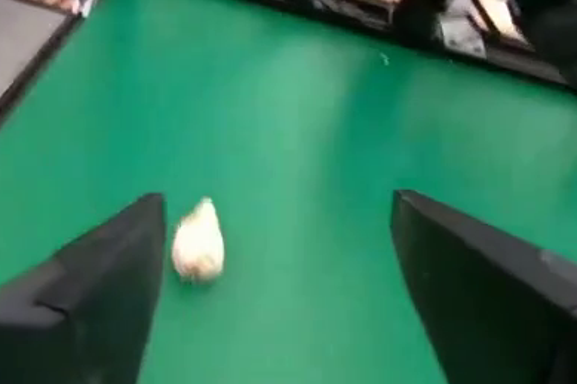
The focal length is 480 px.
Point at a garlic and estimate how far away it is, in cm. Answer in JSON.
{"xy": [199, 240], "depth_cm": 33.8}
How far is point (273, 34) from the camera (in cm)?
57.0
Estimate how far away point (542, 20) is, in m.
0.370
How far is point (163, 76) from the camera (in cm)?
49.3
